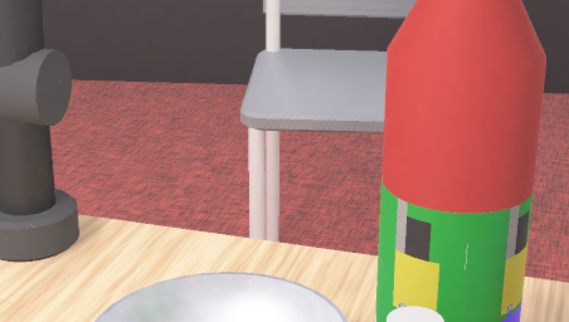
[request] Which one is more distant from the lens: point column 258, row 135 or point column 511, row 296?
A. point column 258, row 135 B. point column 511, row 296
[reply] A
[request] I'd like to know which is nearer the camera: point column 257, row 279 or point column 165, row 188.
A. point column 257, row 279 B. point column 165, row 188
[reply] A
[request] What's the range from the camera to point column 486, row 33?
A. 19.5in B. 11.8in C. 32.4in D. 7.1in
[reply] A
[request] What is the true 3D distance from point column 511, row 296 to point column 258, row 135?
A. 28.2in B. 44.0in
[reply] B
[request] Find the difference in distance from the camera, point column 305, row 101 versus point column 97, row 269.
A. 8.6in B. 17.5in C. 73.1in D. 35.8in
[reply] D
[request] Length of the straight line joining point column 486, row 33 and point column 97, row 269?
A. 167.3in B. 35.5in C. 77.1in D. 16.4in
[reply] D
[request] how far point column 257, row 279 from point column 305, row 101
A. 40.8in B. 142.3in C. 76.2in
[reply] A
